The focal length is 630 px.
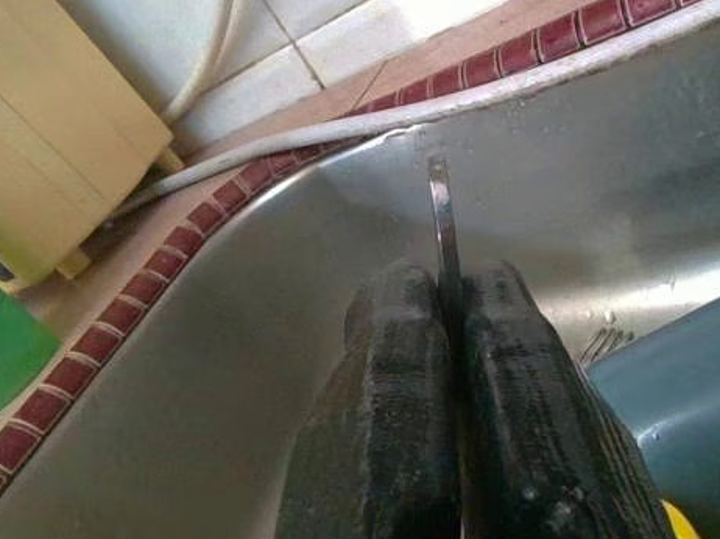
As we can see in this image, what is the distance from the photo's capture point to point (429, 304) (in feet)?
0.259

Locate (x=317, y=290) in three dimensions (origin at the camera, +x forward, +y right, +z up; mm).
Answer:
(368, -25, -12)

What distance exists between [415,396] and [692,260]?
27.0 cm

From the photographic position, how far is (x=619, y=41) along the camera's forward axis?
22.3cm

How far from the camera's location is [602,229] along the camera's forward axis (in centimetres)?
29.6

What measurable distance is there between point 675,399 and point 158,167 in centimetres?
36.1

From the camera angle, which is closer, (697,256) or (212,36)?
(697,256)

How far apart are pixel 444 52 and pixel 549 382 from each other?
28.7cm

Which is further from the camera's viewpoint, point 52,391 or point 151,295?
point 151,295

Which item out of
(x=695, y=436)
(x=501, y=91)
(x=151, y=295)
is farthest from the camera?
(x=151, y=295)

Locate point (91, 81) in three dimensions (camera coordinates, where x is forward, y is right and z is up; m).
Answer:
(0.405, -0.170, 0.119)

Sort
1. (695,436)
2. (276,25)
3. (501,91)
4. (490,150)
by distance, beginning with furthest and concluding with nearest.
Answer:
(276,25) > (490,150) > (501,91) > (695,436)

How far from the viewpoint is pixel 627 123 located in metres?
0.250

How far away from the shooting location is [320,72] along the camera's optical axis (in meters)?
0.400

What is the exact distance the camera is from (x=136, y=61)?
44.9 cm

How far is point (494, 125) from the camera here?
10.80 inches

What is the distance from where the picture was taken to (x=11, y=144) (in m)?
0.354

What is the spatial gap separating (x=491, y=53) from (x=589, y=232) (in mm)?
98

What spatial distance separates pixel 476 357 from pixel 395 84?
284mm

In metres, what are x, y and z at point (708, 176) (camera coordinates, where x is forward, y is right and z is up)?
(0.255, 0.147, 0.039)

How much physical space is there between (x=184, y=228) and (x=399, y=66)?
0.151m

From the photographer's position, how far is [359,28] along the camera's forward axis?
0.368 meters

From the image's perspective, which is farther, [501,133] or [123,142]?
[123,142]
